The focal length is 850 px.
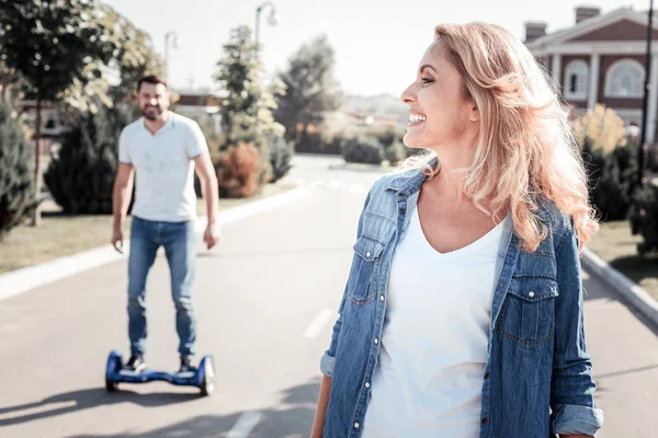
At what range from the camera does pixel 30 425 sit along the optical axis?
5.33m

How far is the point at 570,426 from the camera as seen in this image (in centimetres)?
231

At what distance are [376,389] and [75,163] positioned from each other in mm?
16269

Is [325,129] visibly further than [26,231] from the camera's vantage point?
Yes

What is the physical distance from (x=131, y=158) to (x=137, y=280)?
3.12 feet

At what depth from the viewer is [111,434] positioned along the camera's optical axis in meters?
5.19

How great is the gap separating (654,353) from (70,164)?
1329cm

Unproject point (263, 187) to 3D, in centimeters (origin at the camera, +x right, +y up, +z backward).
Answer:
(-212, 101, -2767)

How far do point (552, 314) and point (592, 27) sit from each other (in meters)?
62.7

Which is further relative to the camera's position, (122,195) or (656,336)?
(656,336)

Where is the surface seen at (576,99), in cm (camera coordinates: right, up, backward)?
(1809, 879, -6238)

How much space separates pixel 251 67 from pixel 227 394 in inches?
941

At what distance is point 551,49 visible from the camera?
6166cm

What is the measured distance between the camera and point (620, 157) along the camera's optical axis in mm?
20297

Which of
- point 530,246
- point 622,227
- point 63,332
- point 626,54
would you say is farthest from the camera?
point 626,54

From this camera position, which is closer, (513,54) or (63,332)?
(513,54)

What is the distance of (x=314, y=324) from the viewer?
8344 mm

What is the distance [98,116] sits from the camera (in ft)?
59.1

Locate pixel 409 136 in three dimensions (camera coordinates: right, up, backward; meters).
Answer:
(0.24, 0.25, -2.53)

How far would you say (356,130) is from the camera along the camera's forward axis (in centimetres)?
7519

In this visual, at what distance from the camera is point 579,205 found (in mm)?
2424

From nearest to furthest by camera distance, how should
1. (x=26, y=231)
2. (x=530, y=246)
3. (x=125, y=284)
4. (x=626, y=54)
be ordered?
(x=530, y=246) < (x=125, y=284) < (x=26, y=231) < (x=626, y=54)

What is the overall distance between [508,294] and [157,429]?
3518 mm
